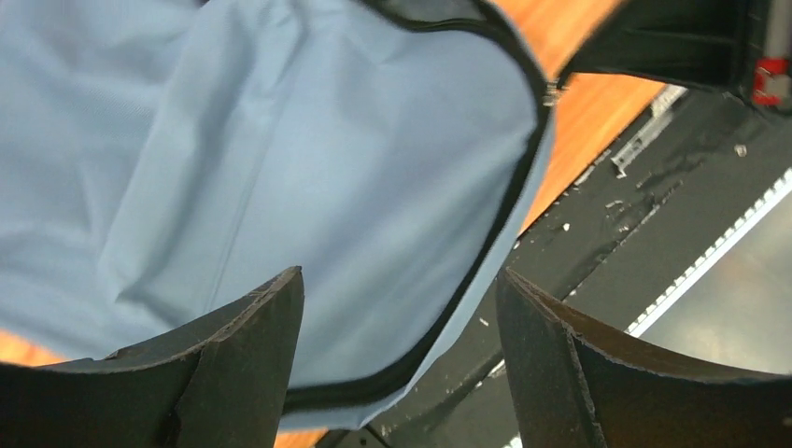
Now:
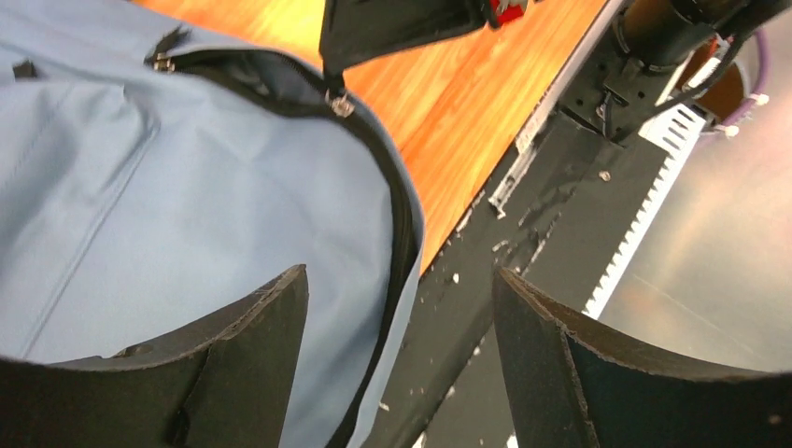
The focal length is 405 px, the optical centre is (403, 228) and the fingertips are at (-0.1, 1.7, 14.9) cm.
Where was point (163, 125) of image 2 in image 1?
[316, 29]
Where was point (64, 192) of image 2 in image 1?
[250, 90]
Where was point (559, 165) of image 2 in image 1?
[693, 133]
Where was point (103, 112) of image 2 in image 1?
[272, 18]
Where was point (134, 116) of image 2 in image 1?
[295, 21]
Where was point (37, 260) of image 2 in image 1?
[235, 155]
